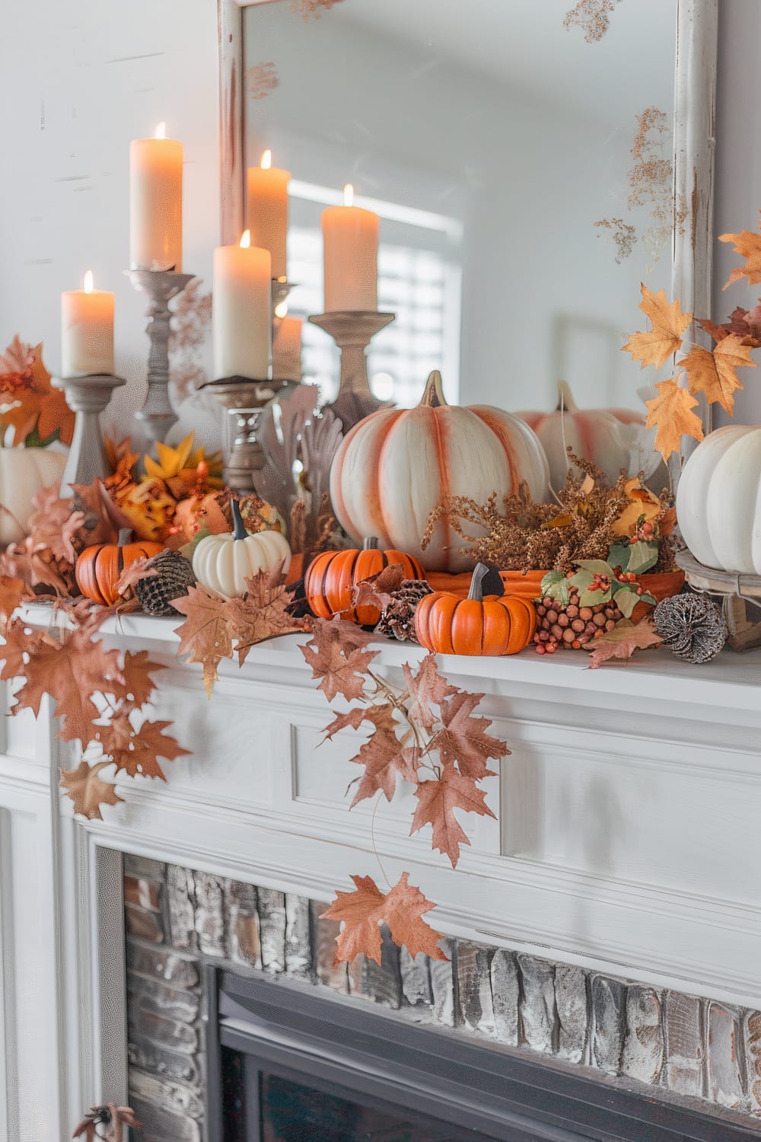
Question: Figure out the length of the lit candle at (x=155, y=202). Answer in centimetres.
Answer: 17

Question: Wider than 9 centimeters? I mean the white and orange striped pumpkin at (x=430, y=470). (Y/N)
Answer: Y.

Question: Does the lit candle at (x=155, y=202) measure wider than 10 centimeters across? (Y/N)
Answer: N.

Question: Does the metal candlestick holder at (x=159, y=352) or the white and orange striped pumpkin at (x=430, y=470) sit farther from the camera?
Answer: metal candlestick holder

